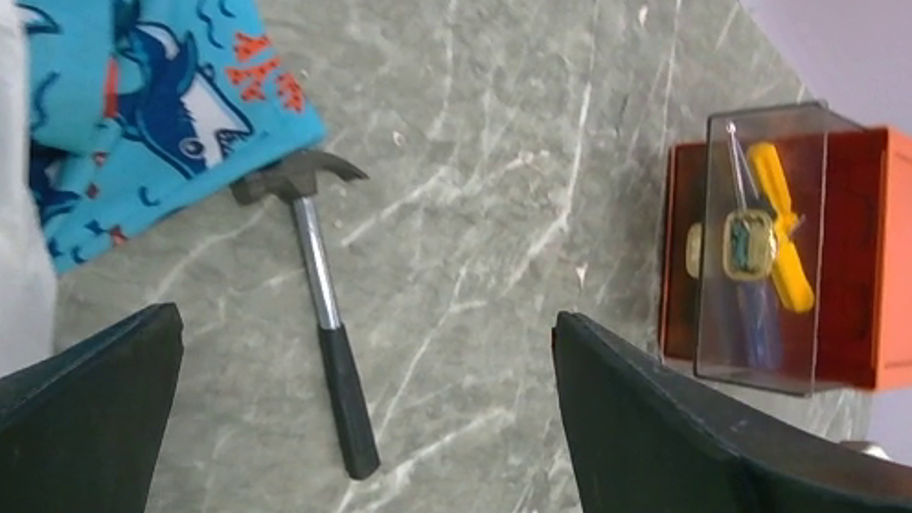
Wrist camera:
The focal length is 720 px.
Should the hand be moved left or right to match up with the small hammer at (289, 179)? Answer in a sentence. In the photo, the small hammer at (289, 179) is found to the left of the gripper.
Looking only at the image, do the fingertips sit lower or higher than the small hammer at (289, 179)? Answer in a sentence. In the image, the fingertips appear lower than the small hammer at (289, 179).
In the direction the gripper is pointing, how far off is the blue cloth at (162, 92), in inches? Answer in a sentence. The axial distance from the jaws to the blue cloth at (162, 92) is 6.0 inches.
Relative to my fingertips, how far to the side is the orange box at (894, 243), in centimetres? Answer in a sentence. The left/right gap between the gripper fingers and the orange box at (894, 243) measures 31.5 centimetres to the right.
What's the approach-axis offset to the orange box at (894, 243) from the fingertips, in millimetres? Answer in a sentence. The remaining forward travel before the fingers are even with the orange box at (894, 243) is 204 millimetres.
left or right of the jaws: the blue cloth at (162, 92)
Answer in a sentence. Relative to my fingers, the blue cloth at (162, 92) is on my left.
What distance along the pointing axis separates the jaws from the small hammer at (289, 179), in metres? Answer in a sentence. The axial distance from the jaws to the small hammer at (289, 179) is 0.146 metres.
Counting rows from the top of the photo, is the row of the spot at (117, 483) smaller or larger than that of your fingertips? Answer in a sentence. The row number is larger for the spot at (117, 483).
